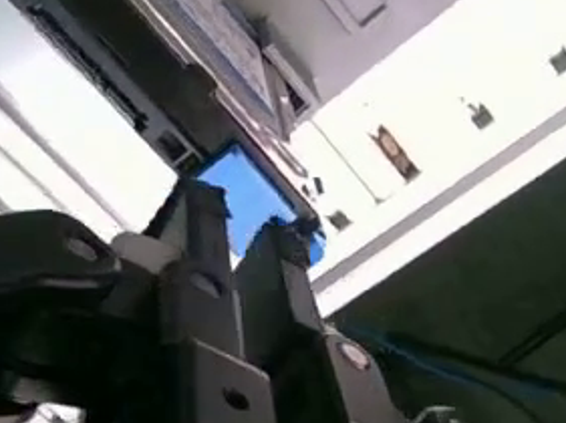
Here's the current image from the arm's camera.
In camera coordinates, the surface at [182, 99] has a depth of 205 mm.
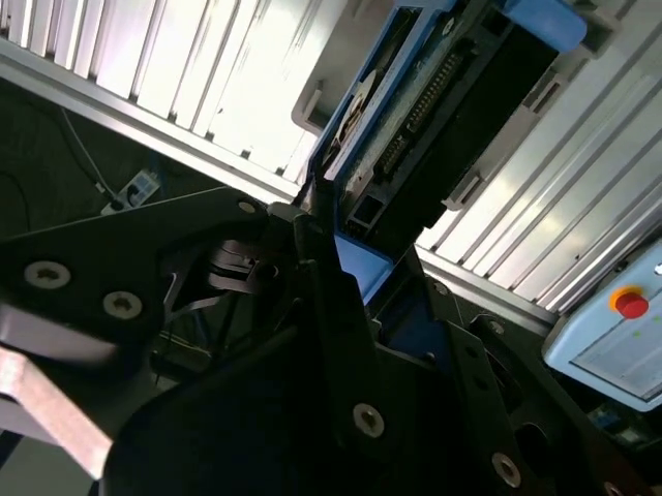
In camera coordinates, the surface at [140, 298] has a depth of 70 mm.
